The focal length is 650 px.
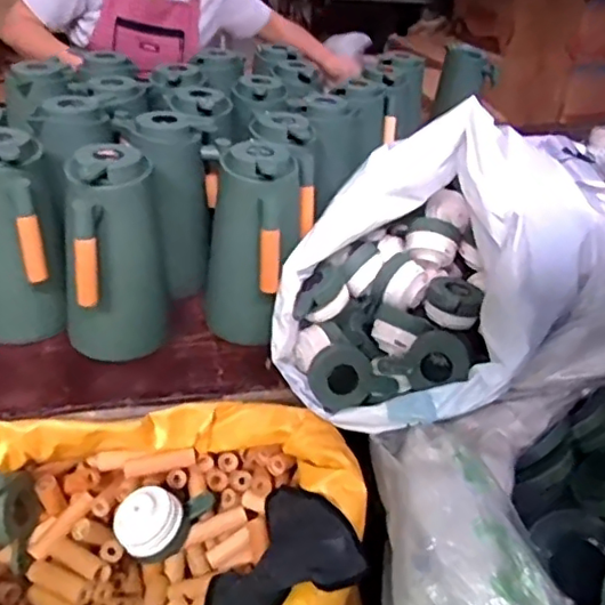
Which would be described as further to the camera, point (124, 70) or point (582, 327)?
point (124, 70)

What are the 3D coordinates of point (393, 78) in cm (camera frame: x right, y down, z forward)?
(17.6, -43.5, 123.6)

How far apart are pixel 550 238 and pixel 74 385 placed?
2.076ft

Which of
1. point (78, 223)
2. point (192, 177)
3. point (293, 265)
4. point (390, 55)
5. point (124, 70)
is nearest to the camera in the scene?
point (78, 223)

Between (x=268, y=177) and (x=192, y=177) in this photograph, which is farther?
(x=192, y=177)

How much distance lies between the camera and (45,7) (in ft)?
5.471

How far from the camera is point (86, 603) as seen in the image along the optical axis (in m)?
0.689

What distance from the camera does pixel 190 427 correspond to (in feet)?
2.572

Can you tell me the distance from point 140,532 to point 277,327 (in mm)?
271

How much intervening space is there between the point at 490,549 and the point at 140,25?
159.9 cm

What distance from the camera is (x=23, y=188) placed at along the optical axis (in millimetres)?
747

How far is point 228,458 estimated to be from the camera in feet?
2.650

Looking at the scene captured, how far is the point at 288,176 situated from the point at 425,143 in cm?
17.5

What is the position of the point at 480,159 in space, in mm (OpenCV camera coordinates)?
(209, -169, 750)

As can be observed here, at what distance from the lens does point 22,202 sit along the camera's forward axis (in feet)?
2.471

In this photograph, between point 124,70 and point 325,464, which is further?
point 124,70

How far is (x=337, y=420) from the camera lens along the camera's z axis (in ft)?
2.443

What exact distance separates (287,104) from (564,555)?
2.445 ft

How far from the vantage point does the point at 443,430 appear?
0.715 m

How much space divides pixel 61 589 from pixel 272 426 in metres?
0.270

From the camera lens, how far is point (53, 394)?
800 mm

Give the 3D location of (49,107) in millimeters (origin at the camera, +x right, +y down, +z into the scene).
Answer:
(-348, -269, 904)

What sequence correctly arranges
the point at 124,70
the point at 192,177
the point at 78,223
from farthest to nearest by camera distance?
the point at 124,70
the point at 192,177
the point at 78,223
